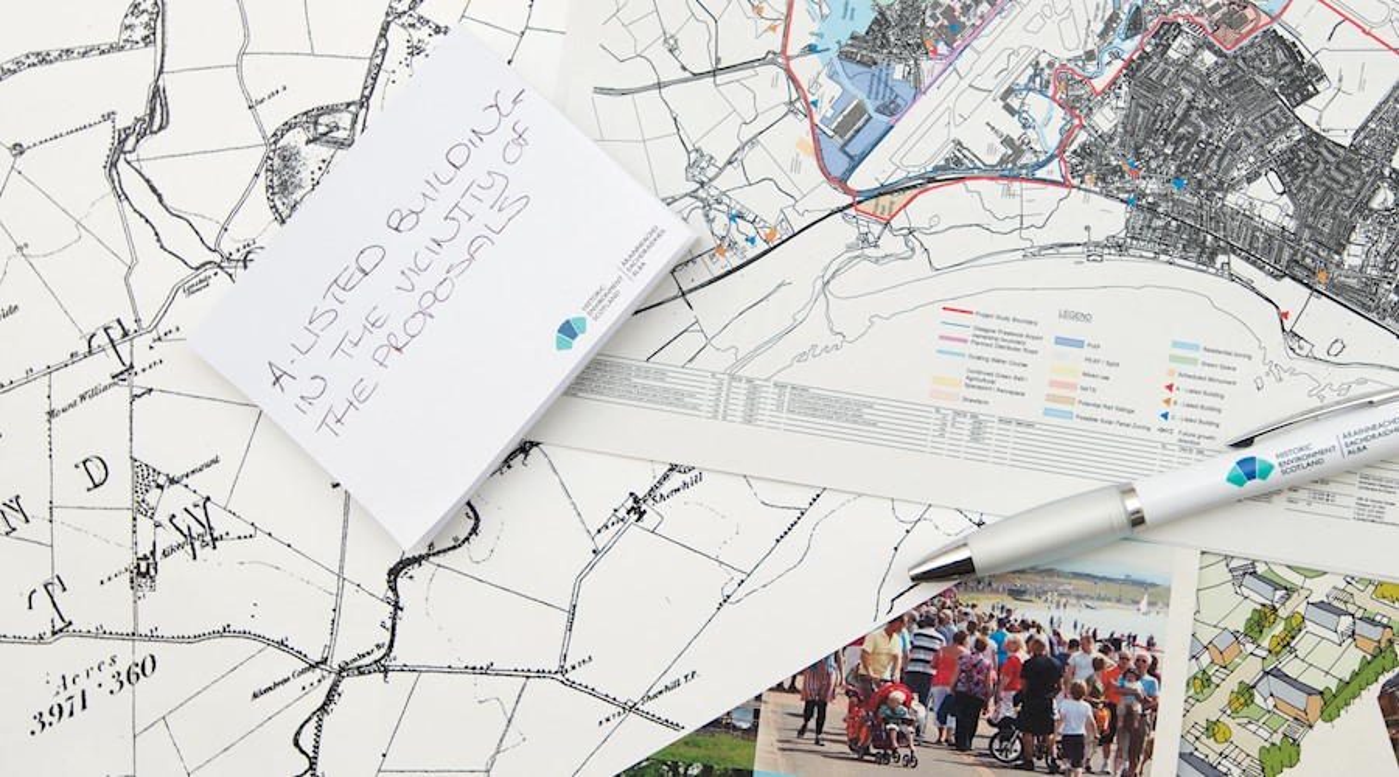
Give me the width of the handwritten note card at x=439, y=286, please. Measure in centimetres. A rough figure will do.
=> ~8cm
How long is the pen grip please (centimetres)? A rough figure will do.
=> ~4cm
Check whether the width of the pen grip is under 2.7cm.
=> yes
